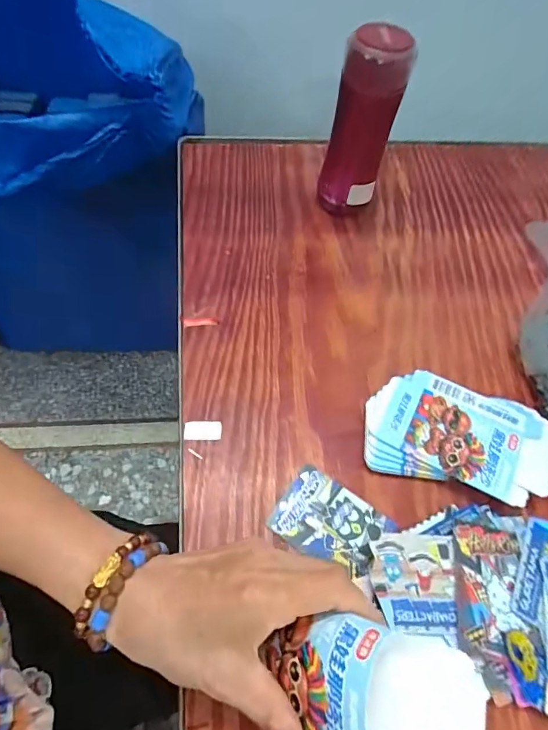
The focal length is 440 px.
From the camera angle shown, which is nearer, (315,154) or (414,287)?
(414,287)

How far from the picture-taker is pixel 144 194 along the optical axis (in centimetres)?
64.0

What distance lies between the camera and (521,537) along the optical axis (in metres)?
0.346

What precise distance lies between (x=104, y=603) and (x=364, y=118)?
463mm

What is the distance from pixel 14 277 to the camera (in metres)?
0.860

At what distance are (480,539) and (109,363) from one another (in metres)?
1.012

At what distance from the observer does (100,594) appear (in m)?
0.233

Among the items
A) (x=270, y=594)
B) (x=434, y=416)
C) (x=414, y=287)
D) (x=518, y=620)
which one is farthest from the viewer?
(x=414, y=287)

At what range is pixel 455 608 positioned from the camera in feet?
1.022

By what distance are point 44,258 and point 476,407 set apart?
30.69 inches

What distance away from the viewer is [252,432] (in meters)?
0.386

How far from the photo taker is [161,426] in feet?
3.492

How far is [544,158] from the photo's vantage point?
65.3cm

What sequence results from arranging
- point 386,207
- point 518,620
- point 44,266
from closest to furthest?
point 518,620 < point 386,207 < point 44,266

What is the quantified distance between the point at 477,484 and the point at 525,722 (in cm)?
15.3

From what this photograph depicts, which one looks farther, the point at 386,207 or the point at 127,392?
the point at 127,392

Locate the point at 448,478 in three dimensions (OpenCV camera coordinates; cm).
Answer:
(14.4, 9.4, 36.6)

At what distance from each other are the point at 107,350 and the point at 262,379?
2.805 feet

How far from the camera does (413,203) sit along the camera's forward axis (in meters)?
0.578

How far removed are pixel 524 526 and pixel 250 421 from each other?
23.6 cm

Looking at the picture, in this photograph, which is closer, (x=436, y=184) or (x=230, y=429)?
(x=230, y=429)

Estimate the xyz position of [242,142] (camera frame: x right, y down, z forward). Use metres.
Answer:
(-0.045, -0.320, 0.620)

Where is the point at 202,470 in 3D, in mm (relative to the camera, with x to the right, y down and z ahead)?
(-60, 89, 368)
